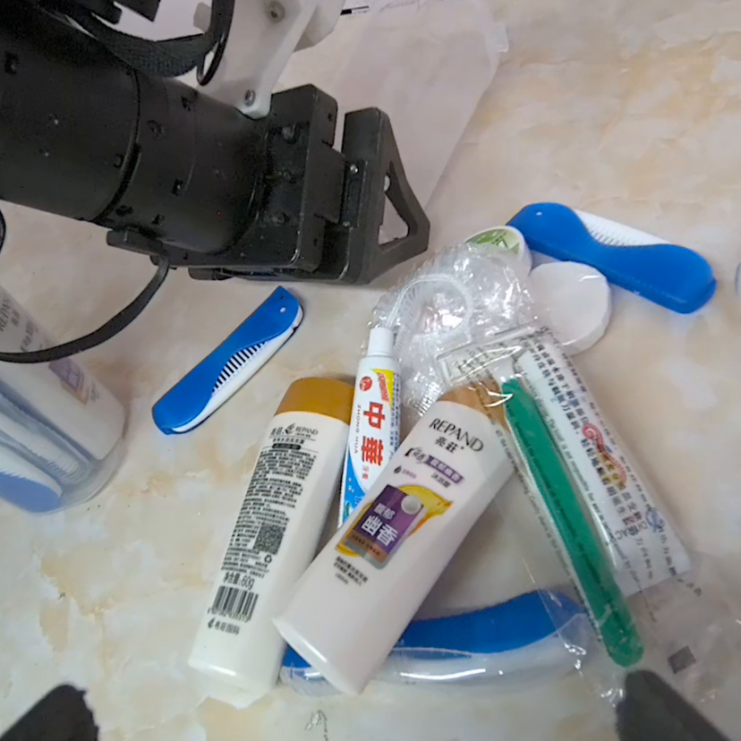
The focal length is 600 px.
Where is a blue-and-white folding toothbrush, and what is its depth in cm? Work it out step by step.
Location: (231, 362)
Edges: (160, 431), (299, 299)
Size in pixels = √((299 - 160)² + (431 - 299)²) = 192 px
Physical size ≈ 9.9 cm
Depth = focal length × physical size / size in pixels = 600 × 9.9 / 192 = 30.9 cm
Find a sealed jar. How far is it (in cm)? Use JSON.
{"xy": [92, 412], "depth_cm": 31.0}
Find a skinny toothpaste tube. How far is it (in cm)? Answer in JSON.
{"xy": [374, 430], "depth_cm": 25.1}
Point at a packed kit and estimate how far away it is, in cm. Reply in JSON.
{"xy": [3, 443], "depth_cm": 27.6}
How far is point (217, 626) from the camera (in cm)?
22.2
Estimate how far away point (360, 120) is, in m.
0.249
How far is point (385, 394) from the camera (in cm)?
25.6
